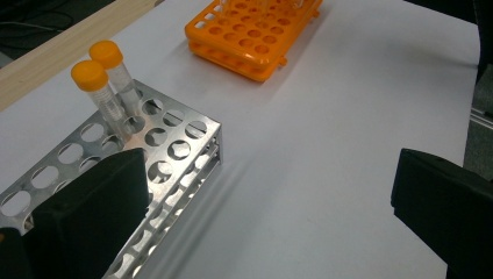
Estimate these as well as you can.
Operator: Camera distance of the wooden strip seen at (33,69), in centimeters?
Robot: 36.5
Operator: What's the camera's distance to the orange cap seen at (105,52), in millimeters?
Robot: 183
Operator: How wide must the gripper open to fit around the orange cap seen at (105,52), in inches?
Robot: 0.7
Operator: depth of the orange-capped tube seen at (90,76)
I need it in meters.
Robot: 0.173
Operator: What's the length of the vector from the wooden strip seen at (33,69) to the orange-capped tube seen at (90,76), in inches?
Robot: 11.3
